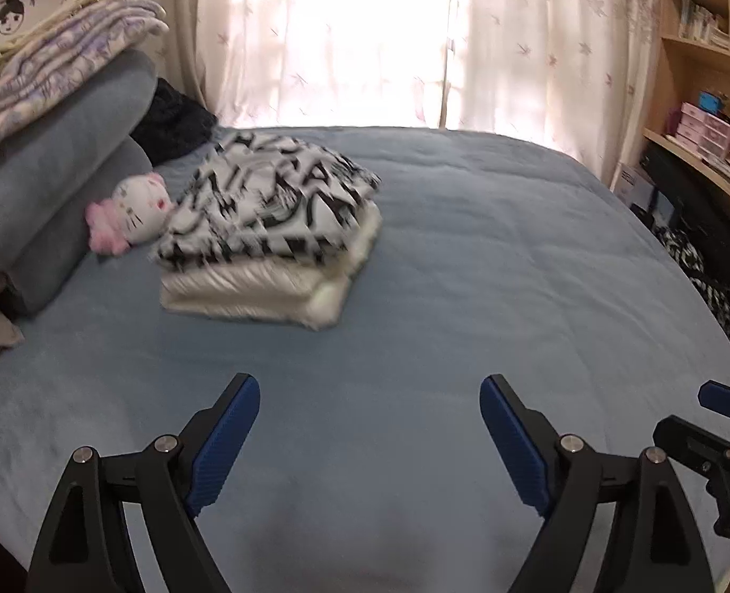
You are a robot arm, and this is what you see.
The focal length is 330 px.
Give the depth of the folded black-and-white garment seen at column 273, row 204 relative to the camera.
46.2 cm
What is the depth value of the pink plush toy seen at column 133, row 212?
60.3 cm
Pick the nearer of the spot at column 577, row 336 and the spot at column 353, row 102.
the spot at column 577, row 336
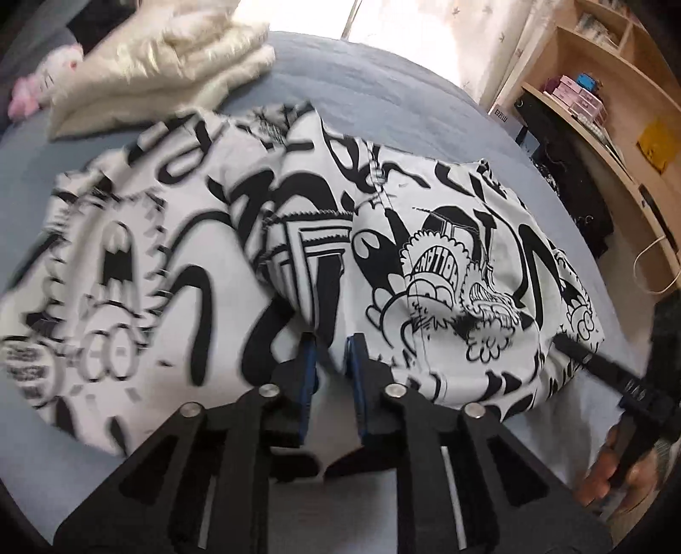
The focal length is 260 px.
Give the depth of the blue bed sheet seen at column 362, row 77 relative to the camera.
49.2 cm
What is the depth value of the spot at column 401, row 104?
45.8 cm
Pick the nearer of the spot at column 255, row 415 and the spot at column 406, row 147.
the spot at column 255, row 415
